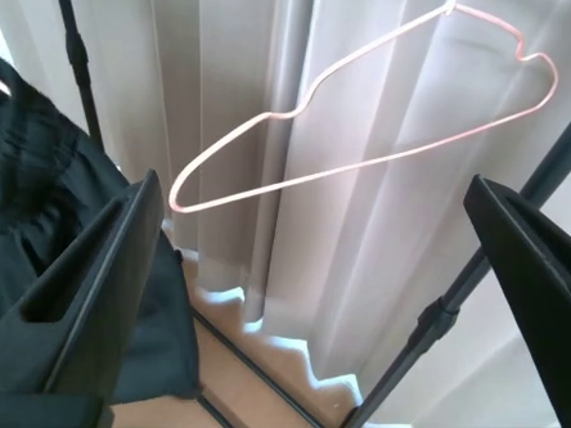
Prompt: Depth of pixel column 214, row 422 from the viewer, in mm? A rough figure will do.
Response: Approx. 1118 mm

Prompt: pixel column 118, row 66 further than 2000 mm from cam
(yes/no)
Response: No

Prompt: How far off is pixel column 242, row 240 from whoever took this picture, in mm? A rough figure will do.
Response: Approx. 1185 mm

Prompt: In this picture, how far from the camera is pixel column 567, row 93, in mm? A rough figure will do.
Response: Approx. 421 mm

